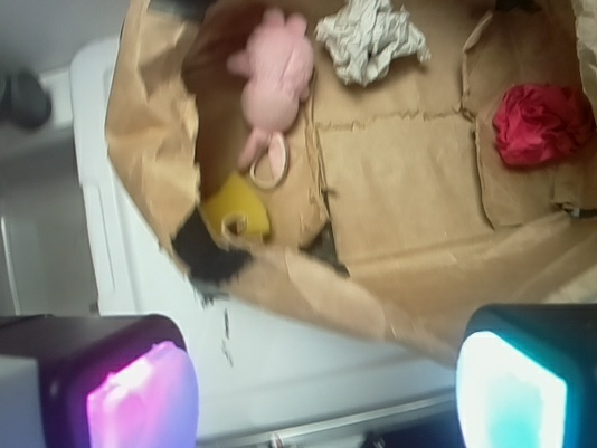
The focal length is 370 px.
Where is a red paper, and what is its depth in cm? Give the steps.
Position in the image: (545, 124)
Edge pixels: (538, 85), (549, 161)
Apparent size = √((549 - 538)² + (161 - 85)²) = 77 px
Physical size ≈ 4.9 cm
Depth = focal length × physical size / apparent size = 370 × 4.9 / 77 = 23.5 cm
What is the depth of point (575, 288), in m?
0.13
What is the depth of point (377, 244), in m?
0.25
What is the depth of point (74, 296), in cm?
32.5
